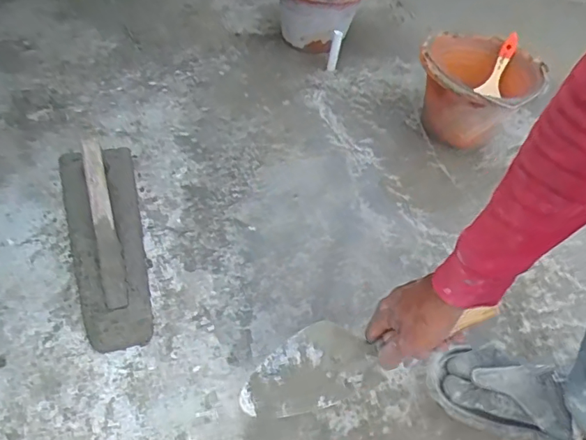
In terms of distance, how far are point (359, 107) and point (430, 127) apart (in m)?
0.166

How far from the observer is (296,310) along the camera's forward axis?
75.8 cm

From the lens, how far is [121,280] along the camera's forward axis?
72.7 centimetres

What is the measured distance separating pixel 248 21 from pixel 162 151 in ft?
2.043

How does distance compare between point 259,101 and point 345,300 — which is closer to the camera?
point 345,300

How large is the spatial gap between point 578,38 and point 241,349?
1.915 meters

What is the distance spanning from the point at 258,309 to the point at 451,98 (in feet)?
1.802

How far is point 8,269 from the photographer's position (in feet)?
2.445

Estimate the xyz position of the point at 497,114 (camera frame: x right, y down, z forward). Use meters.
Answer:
(0.406, -0.208, 0.995)

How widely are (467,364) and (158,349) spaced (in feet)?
1.343

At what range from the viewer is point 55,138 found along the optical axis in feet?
3.117

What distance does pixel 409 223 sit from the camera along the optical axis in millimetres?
910

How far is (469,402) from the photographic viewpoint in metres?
0.622

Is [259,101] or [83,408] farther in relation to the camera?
[259,101]

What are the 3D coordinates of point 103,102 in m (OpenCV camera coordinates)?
(-0.397, -0.246, 1.051)

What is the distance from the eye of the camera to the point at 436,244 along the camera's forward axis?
2.868 ft

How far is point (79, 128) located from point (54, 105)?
0.303ft

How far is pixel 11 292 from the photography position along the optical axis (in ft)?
2.369

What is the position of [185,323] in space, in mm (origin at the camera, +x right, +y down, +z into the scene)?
(-154, 147, 717)

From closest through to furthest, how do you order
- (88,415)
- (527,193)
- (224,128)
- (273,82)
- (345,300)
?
(527,193) < (88,415) < (345,300) < (224,128) < (273,82)

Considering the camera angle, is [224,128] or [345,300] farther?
[224,128]

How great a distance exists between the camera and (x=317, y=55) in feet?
4.272

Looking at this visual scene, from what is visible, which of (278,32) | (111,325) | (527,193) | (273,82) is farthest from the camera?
(278,32)
